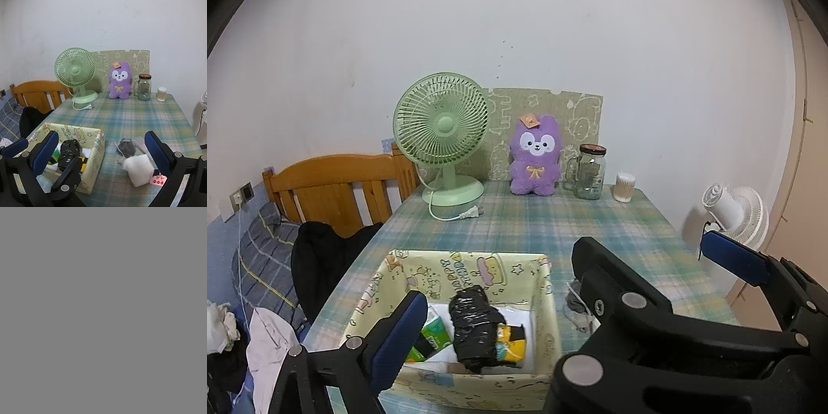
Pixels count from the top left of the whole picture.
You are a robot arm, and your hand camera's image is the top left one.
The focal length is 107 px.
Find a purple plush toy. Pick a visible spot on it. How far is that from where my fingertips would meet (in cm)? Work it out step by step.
Where the fingertips would meet: at (102, 131), depth ≈ 12.9 cm
Purple plush toy: at (119, 83), depth ≈ 59.3 cm
Forward = object depth - fingertip depth = 59.3 - 12.9 = 46.4 cm
Right of the fingertips ≈ 10.3 cm
Down from the fingertips ≈ -14.1 cm
Distance = √(forward² + right² + down²) = √(46.4² + 10.3² + (-14.1)²) = 49.6 cm
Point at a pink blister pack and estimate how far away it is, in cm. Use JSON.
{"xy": [158, 180], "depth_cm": 17.9}
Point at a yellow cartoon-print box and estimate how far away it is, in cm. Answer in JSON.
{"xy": [97, 154], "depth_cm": 22.6}
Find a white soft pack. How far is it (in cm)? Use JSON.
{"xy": [138, 169], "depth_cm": 21.8}
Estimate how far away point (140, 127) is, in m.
0.40
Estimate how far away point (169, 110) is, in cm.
46.5
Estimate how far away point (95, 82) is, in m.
0.74
